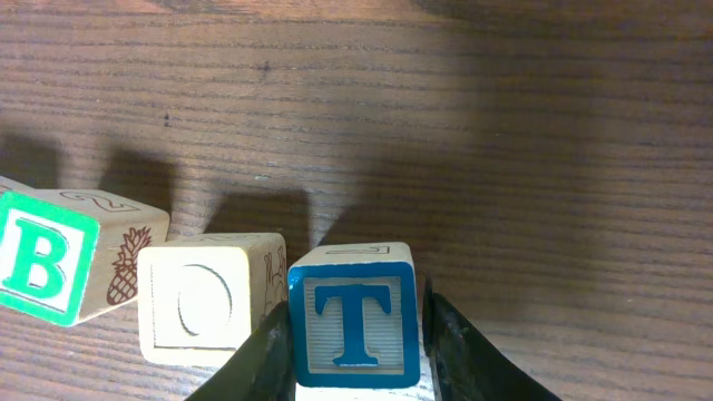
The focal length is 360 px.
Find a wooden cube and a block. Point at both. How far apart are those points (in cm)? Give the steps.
Wooden cube: at (75, 233), depth ≈ 9.3 cm
Block: at (352, 280), depth ≈ 8.4 cm
Difference in the image plane ≈ 7.3 cm
Depth difference = 9.3 - 8.4 = 0.9 cm
Distance = √(difference in the image plane² + depth difference²) = √(7.3² + 0.9²) = 7.4 cm
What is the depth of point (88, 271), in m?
0.093
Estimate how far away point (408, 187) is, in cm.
11.2
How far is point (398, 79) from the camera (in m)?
0.111
